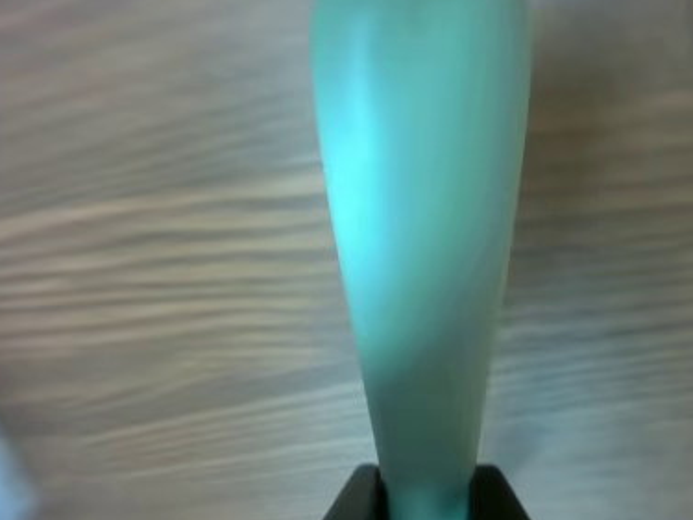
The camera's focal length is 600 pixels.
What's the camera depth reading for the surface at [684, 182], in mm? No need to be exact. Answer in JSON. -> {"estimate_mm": 174}
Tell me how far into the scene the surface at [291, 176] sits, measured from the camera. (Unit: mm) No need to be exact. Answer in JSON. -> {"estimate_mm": 204}
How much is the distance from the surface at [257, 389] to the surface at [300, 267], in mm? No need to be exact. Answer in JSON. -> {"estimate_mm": 56}
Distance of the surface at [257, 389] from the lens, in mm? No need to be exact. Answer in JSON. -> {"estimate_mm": 239}
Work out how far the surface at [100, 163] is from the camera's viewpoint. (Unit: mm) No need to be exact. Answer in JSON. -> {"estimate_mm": 219}
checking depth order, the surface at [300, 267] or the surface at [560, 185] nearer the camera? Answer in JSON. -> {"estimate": "surface at [560, 185]"}
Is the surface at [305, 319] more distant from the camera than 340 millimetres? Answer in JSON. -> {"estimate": false}
